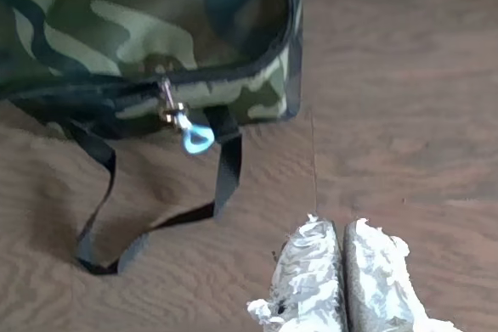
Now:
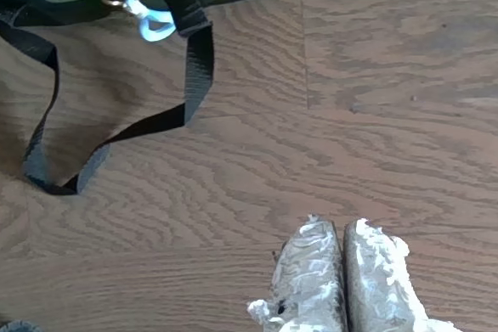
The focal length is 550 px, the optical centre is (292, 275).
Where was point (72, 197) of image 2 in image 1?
[112, 277]
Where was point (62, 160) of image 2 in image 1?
[106, 246]
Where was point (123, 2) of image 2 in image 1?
[175, 118]
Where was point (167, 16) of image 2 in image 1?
[207, 131]
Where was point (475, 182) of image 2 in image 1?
[459, 269]
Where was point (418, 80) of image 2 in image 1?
[407, 186]
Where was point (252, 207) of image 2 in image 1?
[267, 289]
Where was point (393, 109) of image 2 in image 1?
[388, 209]
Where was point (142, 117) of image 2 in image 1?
[177, 213]
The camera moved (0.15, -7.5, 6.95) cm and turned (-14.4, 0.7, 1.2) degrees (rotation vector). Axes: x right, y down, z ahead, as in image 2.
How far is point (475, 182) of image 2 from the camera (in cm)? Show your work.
Match in image 1: (459, 269)
Lens distortion: small
Corrected for the turn = (459, 269) rotated by (14.4, -0.7, -1.2) degrees = (456, 124)
Disparity in y = 124 − 182 = -58 px
Pixels from centre = 124 − 275 = -151 px
Depth = (focal length × move down − pixels from centre × move ahead) ÷ disparity = (550 × (-7.5) − (-151) × 6.95) ÷ (-58) = (-4125 − (-1049.45)) ÷ (-58) = -3075.55 ÷ (-58) = 53.0 cm
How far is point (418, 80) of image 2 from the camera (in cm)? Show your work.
Match in image 1: (407, 186)
Lens distortion: small
Corrected for the turn = (407, 186) rotated by (14.4, -0.7, -1.2) degrees = (405, 33)
Disparity in y = 33 − 80 = -47 px
Pixels from centre = 33 − 275 = -242 px
Depth = (focal length × move down − pixels from centre × move ahead) ÷ disparity = (550 × (-7.5) − (-242) × 6.95) ÷ (-47) = (-4125 − (-1681.9)) ÷ (-47) = -2443.1 ÷ (-47) = 52.0 cm
